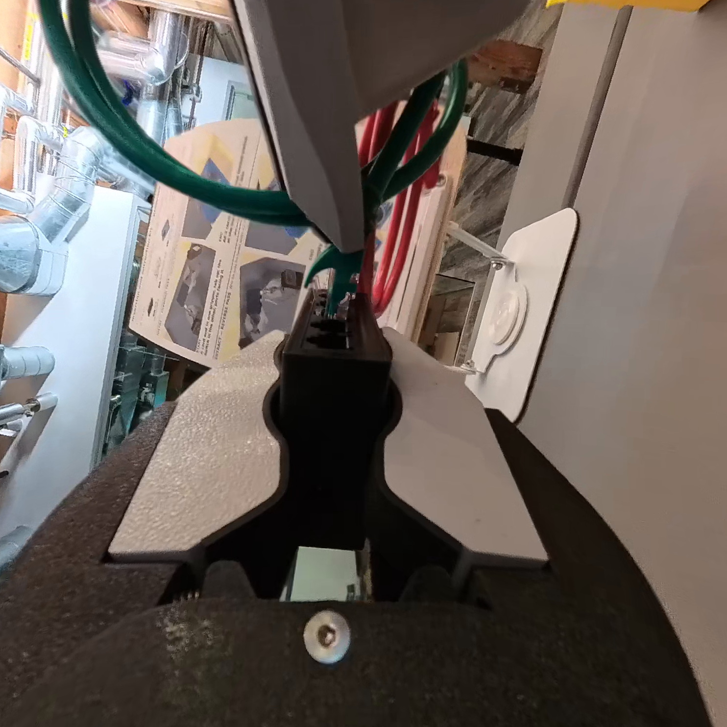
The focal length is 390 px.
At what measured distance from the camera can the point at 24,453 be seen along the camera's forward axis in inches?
104.95

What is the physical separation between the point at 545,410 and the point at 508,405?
0.199 ft

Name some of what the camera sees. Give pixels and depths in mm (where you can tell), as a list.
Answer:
- black switch (333,424): 89 mm
- green cord (338,292)

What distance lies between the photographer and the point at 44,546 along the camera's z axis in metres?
0.059

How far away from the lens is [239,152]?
0.433 meters

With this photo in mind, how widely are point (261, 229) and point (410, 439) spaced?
0.397 m

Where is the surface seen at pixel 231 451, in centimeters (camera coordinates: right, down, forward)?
(-2.7, 1.8, 7.8)

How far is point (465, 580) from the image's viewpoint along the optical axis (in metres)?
0.065

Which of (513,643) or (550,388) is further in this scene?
(550,388)

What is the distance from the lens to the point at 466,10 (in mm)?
77

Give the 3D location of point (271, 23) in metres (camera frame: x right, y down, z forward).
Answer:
(-0.016, -0.056, 0.064)

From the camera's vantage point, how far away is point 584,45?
0.461 meters

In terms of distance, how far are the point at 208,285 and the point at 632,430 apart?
1.390 feet

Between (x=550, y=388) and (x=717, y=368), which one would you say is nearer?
(x=717, y=368)

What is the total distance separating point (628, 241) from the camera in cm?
31.4

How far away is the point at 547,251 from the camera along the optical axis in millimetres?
425

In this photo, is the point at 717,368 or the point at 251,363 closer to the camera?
the point at 251,363

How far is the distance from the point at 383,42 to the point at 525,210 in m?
0.498
